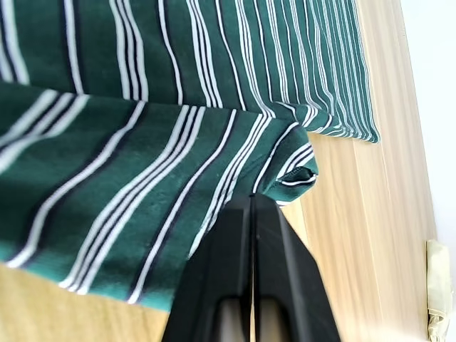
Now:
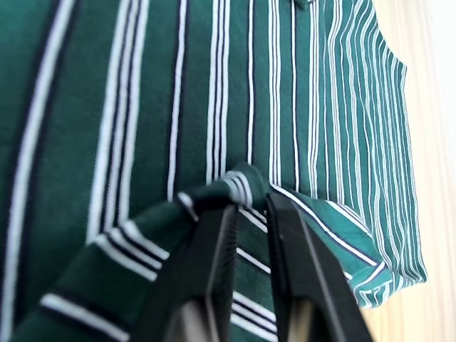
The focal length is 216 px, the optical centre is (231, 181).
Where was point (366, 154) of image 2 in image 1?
[303, 0]
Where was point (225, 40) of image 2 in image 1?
out of view
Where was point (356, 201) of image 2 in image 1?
[295, 39]
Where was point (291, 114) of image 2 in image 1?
out of view
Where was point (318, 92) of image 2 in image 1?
out of view
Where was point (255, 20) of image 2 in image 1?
out of view
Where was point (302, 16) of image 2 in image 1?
out of view
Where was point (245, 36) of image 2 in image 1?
out of view
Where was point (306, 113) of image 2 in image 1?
out of view
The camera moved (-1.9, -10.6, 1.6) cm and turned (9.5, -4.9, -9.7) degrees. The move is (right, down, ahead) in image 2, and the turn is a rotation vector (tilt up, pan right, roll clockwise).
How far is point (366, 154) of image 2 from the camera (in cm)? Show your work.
Same point in image 1: (303, 0)
Lens distortion: small
Corrected for the turn = (303, 0) rotated by (-9.5, 4.9, 9.7) degrees = (340, 63)
Shift in y = 63 − 154 = -91 px
Pixels from centre = 63 − 181 = -118 px
Depth = (focal length × move down − pixels from centre × move ahead) ÷ shift = (216 × (-10.6) − (-118) × 1.6) ÷ (-91) = (-2289.6 − (-188.8)) ÷ (-91) = -2100.8 ÷ (-91) = 23.1 cm
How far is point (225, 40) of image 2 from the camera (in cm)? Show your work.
Same point in image 1: out of view, so can't triangulate
Depth by eye ≈ 12.4 cm
